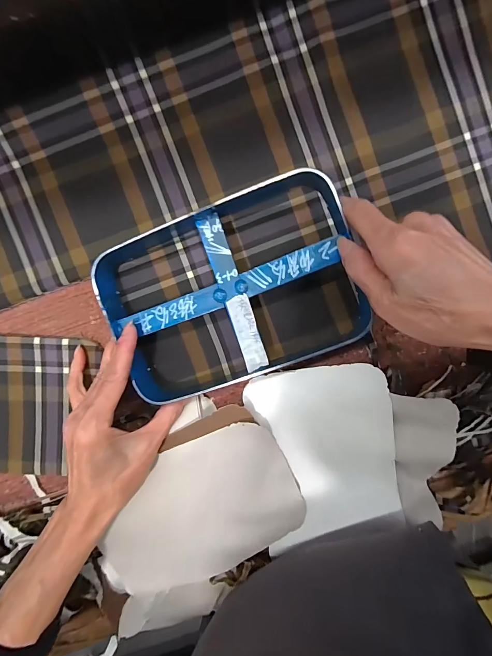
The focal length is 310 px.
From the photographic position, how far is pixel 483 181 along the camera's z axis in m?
0.279

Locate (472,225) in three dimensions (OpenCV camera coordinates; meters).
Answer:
(0.204, -0.093, 0.281)

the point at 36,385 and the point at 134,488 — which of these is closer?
the point at 134,488

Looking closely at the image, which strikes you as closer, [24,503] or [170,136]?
[170,136]

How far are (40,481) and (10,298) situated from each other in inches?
7.06

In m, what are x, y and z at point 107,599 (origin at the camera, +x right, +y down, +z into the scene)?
(-0.140, 0.273, 0.314)

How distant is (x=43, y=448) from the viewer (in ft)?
0.986

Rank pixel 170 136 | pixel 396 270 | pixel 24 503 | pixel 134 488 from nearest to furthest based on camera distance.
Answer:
pixel 396 270, pixel 134 488, pixel 170 136, pixel 24 503

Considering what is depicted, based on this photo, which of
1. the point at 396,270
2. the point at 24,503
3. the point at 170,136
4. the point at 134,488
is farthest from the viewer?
the point at 24,503

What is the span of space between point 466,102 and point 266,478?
0.379 meters

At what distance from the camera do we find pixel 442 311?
188 mm

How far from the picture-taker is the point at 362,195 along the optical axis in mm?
280

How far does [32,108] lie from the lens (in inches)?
10.78

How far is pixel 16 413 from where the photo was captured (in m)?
0.298

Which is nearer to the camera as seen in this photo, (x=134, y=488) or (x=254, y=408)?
(x=134, y=488)

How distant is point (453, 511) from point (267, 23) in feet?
1.533

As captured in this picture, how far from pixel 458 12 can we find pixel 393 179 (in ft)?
0.478

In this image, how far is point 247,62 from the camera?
0.270 metres

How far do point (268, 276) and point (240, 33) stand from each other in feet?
0.694

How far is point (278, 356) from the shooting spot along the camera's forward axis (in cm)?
28.2

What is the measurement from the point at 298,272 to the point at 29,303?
0.836 ft

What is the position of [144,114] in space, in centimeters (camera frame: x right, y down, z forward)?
(-9.1, -19.0, 27.8)

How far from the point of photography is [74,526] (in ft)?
0.774
